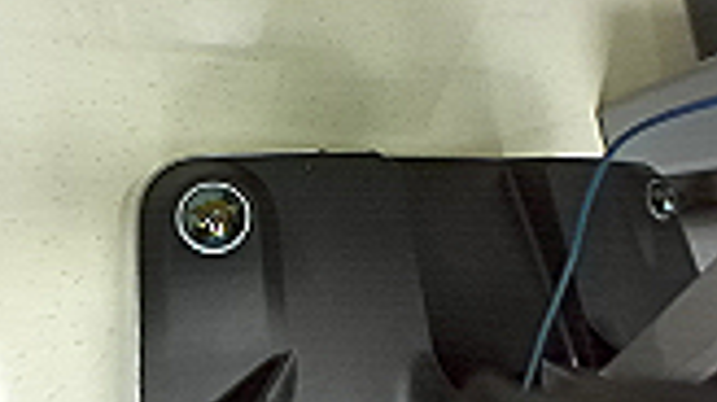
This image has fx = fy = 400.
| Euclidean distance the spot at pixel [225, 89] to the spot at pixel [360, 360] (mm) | 472 |
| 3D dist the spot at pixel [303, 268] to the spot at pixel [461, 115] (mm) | 581 |
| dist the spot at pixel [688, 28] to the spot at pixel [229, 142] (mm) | 1408 |
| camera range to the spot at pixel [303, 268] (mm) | 320 |
